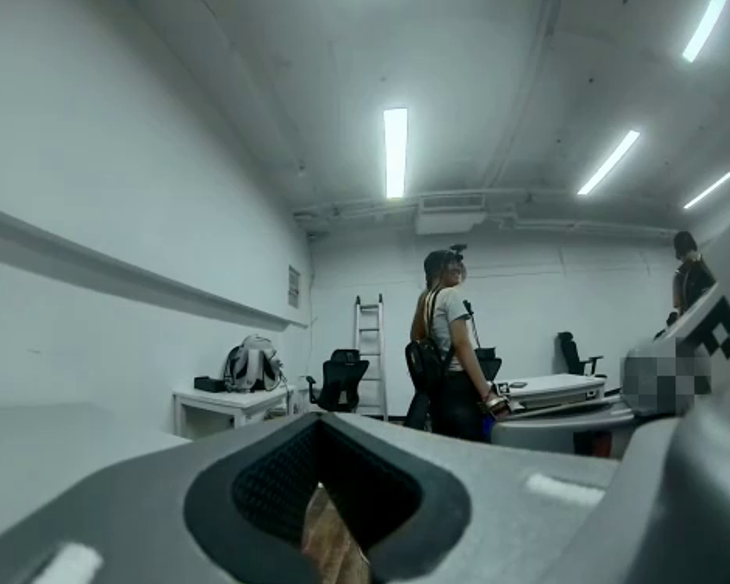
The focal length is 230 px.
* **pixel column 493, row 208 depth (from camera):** 322.9 centimetres
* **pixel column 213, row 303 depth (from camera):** 157.2 centimetres
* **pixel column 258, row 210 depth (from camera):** 216.0 centimetres
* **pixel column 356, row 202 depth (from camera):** 290.9 centimetres
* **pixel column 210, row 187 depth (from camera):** 144.8 centimetres
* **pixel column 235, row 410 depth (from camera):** 105.8 centimetres
